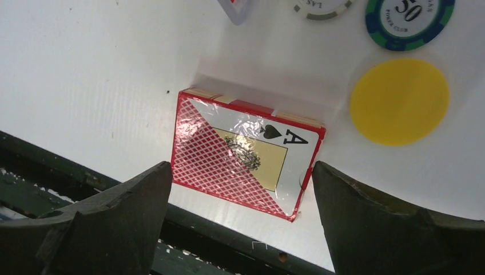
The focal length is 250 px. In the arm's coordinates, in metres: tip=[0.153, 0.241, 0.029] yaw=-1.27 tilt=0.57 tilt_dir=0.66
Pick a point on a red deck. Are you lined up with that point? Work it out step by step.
Red deck: at (246, 152)
Going straight down, the gripper lands at: (243, 162)
Gap right in the picture ≈ 0.002 m
Gap up in the picture ≈ 0.007 m
Picture right, in the arm's axes = (cos(yaw), sin(yaw)) = (cos(-1.27), sin(-1.27)) = (0.296, -0.955)
Picture up, in the arm's axes = (-sin(yaw), cos(yaw)) = (0.955, 0.296)
Move = gap right × picture right + gap up × picture up = 0.002 × (0.296, -0.955) + 0.007 × (0.955, 0.296) = (0.007, 0.000) m
Goal = tip + move = (0.153, 0.241) + (0.007, 0.000) = (0.160, 0.241) m
Distance to move = √(0.007² + 0.000²) = 0.007 m
Lined up (within 0.02 m)? 0.007 < 0.02, so yes
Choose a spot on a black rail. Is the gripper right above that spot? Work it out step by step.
Black rail: at (86, 189)
Going straight down, the gripper lands at: (243, 162)
Gap right in the picture ≈ -0.152 m
Gap up in the picture ≈ -0.054 m
Picture right, in the arm's axes = (cos(yaw), sin(yaw)) = (cos(-1.27), sin(-1.27)) = (0.296, -0.955)
Picture up, in the arm's axes = (-sin(yaw), cos(yaw)) = (0.955, 0.296)
Move = gap right × picture right + gap up × picture up = -0.152 × (0.296, -0.955) + (-0.054) × (0.955, 0.296) = (-0.097, 0.129) m
Goal = tip + move = (0.153, 0.241) + (-0.097, 0.129) = (0.056, 0.370) m
Distance to move = √((-0.097)² + 0.129²) = 0.161 m
Lined up (within 0.02 m)? 0.161 ≥ 0.02, so no
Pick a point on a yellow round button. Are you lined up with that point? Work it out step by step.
Yellow round button: at (399, 101)
Going straight down, the gripper lands at: (243, 162)
Gap right in the picture ≈ 0.086 m
Gap up in the picture ≈ 0.039 m
Picture right, in the arm's axes = (cos(yaw), sin(yaw)) = (cos(-1.27), sin(-1.27)) = (0.296, -0.955)
Picture up, in the arm's axes = (-sin(yaw), cos(yaw)) = (0.955, 0.296)
Move = gap right × picture right + gap up × picture up = 0.086 × (0.296, -0.955) + 0.039 × (0.955, 0.296) = (0.063, -0.071) m
Goal = tip + move = (0.153, 0.241) + (0.063, -0.071) = (0.216, 0.170) m
Distance to move = √(0.063² + (-0.071)²) = 0.095 m
Lined up (within 0.02 m)? 0.095 ≥ 0.02, so no
